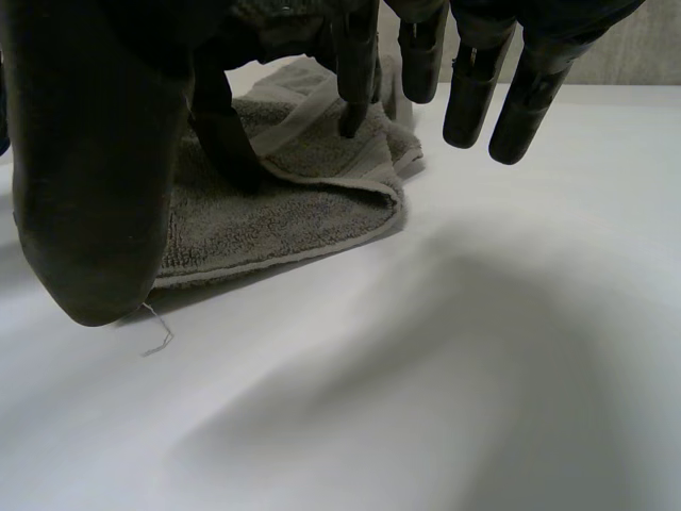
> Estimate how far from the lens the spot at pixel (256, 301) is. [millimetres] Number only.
202
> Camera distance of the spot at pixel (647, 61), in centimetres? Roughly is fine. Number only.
56
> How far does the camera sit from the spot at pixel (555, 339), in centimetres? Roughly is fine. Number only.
16
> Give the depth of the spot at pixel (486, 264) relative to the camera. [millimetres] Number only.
207
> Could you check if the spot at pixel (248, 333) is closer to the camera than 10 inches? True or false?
true
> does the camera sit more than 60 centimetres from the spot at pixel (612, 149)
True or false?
false
